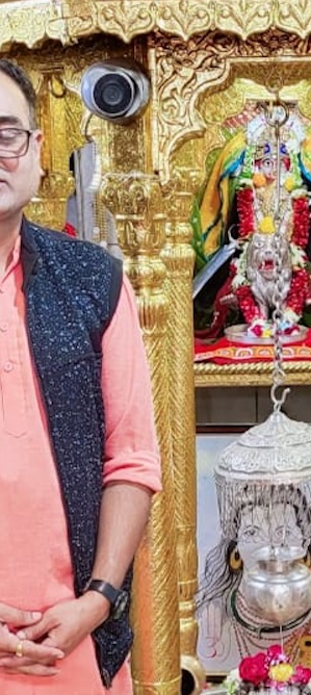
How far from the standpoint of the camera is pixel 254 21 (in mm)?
2592

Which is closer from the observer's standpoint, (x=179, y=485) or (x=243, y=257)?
(x=179, y=485)

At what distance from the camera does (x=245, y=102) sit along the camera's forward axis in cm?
369

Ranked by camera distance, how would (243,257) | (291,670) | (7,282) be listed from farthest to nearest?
(243,257) > (291,670) > (7,282)

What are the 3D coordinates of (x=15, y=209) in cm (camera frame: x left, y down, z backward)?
(23, -23, -218)

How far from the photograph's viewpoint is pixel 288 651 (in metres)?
4.30

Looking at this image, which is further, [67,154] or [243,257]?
[243,257]

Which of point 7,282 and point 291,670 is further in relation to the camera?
point 291,670

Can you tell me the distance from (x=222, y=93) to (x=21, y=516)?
4.13ft

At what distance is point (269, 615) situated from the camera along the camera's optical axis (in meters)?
3.50

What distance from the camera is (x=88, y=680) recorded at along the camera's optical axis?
7.36 feet

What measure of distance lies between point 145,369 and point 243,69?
76cm

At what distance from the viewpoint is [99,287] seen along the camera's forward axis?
231cm

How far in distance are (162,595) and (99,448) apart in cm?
74

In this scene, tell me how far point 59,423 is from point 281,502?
185cm

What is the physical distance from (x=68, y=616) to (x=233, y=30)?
120cm

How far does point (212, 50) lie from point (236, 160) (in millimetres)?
3015

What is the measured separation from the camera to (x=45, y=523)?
86.0 inches

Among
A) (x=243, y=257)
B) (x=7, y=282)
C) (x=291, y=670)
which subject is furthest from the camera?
(x=243, y=257)

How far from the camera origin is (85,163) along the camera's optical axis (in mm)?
5878

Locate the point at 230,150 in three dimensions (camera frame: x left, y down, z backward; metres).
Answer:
(-0.33, -0.85, -5.72)

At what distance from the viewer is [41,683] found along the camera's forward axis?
2200 millimetres

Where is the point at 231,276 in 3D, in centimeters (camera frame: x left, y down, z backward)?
(-34, -32, -579)
